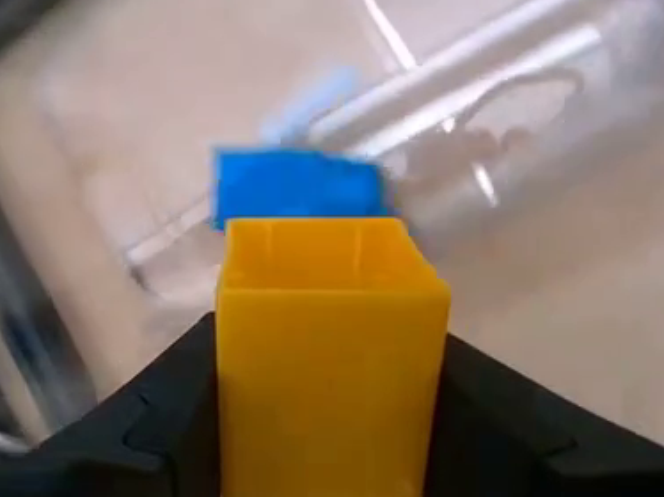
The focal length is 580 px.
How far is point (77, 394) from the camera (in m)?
0.271
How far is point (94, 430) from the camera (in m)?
0.064
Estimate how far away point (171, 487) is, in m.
0.062
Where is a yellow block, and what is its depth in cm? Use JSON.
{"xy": [332, 359], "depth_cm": 8.0}
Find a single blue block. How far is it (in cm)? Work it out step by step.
Pixel: (295, 187)
Opposite edges: (213, 190), (382, 177)
Size in pixels = sqrt((382 - 213)^2 + (190 - 177)^2) = 169 px
Actual size ≈ 6.0 cm
Distance from the camera = focal length * actual size / size in pixels = 580 * 6.0 / 169 = 20.6 cm
